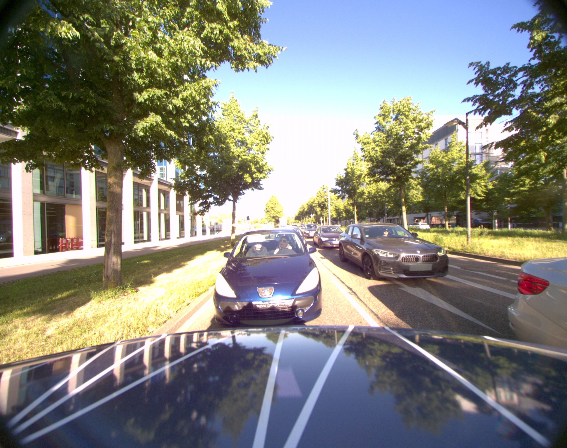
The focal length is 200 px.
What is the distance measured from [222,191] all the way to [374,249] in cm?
1287

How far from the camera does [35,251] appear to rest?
11.5 meters

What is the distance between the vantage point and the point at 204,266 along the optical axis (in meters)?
8.05

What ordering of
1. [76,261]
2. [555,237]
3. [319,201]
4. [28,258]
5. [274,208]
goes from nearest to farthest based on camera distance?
1. [76,261]
2. [28,258]
3. [555,237]
4. [319,201]
5. [274,208]

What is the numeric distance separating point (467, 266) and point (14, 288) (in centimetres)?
1445

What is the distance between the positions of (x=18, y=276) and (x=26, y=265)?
3.04 metres

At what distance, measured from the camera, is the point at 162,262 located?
30.7 feet

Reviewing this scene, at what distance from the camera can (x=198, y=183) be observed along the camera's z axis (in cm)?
1394

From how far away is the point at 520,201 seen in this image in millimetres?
23914

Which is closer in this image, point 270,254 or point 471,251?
point 270,254

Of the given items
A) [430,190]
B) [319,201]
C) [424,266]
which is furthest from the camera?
[319,201]

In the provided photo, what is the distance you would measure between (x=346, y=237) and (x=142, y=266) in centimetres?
837

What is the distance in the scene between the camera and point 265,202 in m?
52.8

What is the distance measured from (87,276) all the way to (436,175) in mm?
31140

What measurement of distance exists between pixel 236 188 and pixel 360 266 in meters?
10.6

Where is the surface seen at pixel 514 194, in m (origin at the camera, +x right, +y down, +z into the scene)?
(29.20, -4.04, 25.30)

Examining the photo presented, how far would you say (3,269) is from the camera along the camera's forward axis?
8371mm

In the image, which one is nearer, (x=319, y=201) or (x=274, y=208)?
(x=319, y=201)

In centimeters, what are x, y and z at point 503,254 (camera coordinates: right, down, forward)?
(824, 108, 750)

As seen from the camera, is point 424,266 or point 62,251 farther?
point 62,251

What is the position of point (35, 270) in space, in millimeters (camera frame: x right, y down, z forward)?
(-10407, 1830, 8306)

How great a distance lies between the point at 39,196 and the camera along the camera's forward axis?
1333cm

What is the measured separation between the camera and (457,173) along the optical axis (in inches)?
876
